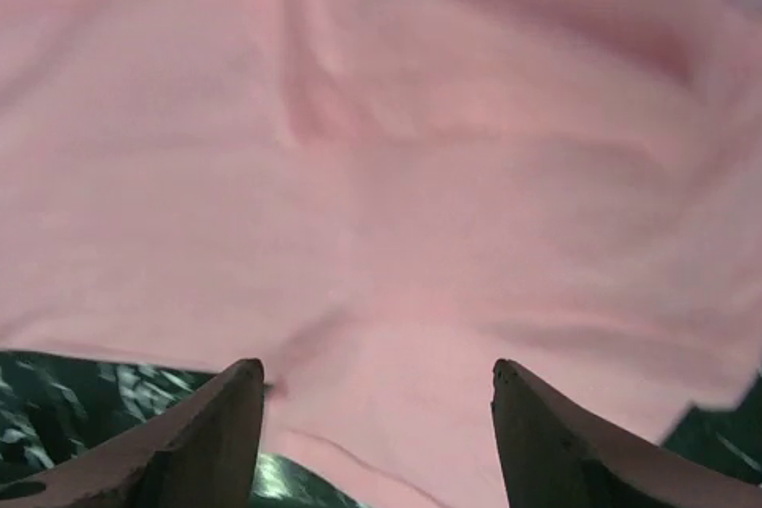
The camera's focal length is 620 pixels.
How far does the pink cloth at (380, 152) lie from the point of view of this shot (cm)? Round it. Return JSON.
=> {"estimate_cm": 26}
